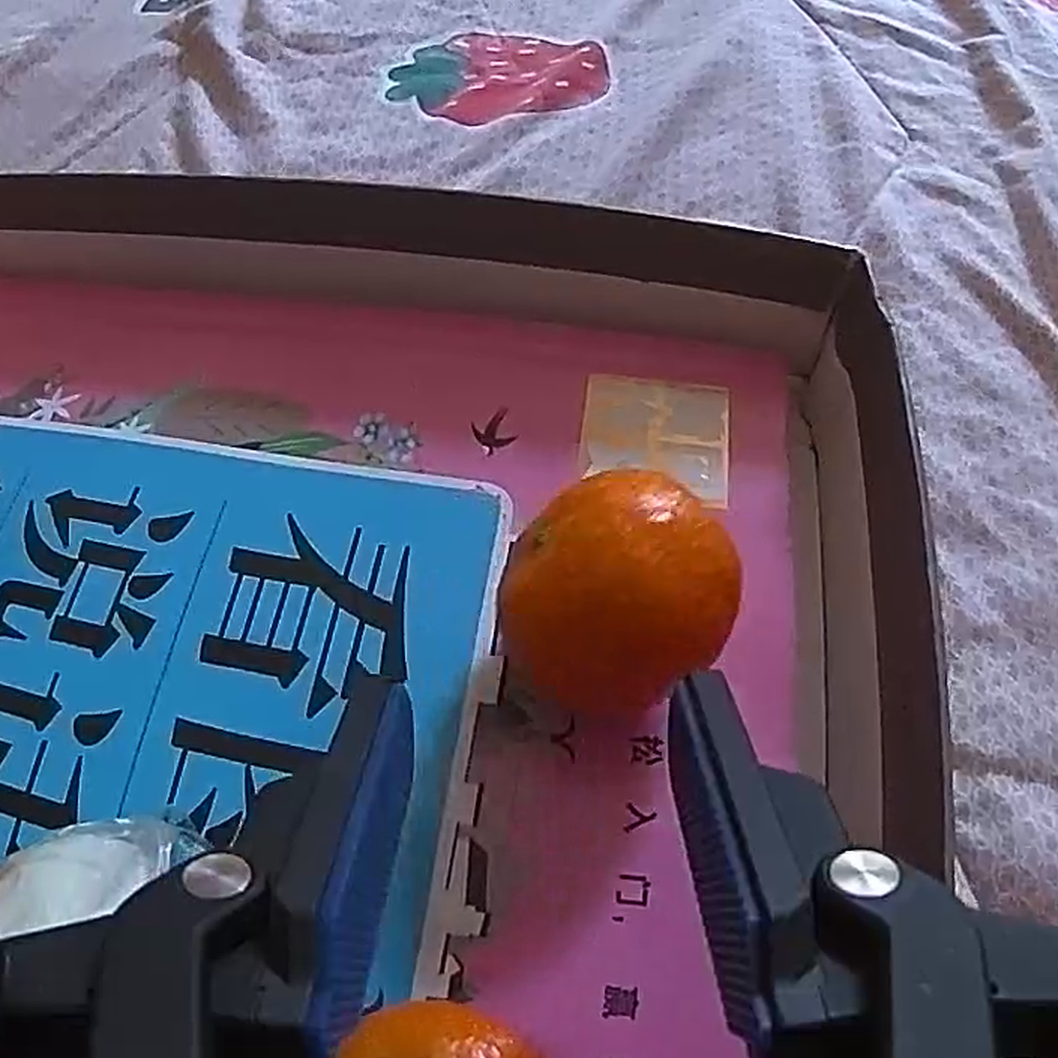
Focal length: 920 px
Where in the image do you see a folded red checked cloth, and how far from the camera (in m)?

I'd need a view that shows the folded red checked cloth, and this one doesn't.

What's the camera's distance to the tray near (333, 210), in m? Roughly is fine.

0.21 m

How wide does the orange near (619, 593) measure, in m? Roughly is fine.

0.04 m

